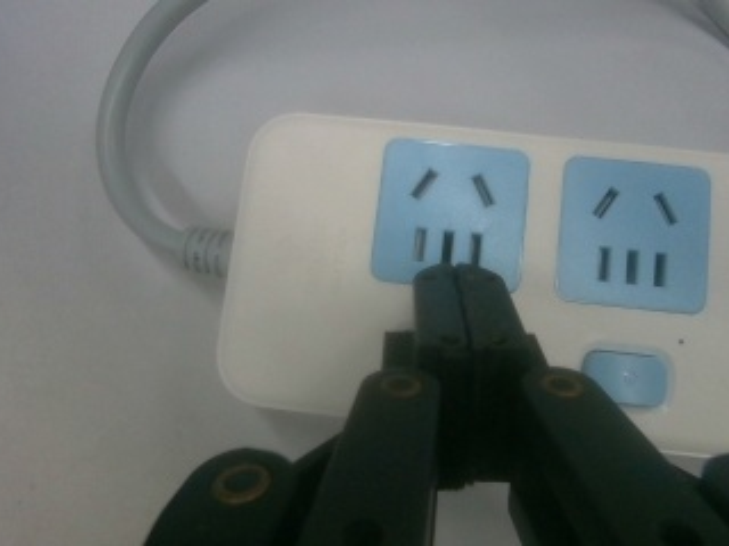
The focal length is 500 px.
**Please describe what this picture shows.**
The picture shows a dark robotic gripper positioned over a white power strip with two light blue socket panels and a light blue button, resting on a pale surface.

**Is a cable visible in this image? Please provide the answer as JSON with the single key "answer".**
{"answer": "yes"}

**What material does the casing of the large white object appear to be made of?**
The casing appears to be made of plastic.

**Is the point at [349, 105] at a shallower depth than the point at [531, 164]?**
No

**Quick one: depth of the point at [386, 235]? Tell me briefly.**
From the viewpoint of this photo, the point at [386, 235] is 0.115 meters away.

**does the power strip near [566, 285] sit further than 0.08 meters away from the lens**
Yes

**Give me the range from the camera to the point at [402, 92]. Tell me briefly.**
The range from the camera to the point at [402, 92] is 0.150 meters.

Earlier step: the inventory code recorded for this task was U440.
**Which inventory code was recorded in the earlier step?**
The recorded inventory code was U440.

